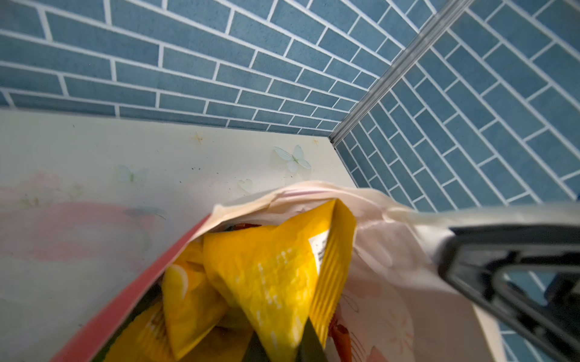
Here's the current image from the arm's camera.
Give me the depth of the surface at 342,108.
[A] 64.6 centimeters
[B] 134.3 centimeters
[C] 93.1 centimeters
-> A
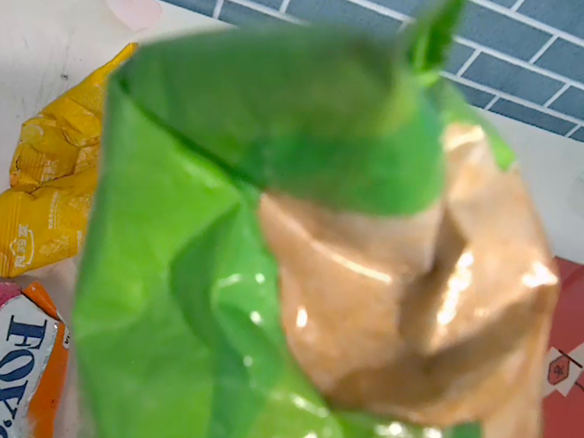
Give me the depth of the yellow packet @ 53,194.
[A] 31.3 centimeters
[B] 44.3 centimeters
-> A
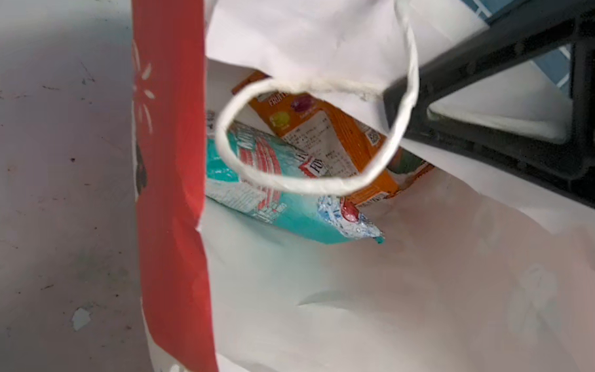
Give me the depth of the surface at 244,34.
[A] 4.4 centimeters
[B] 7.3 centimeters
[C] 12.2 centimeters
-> C
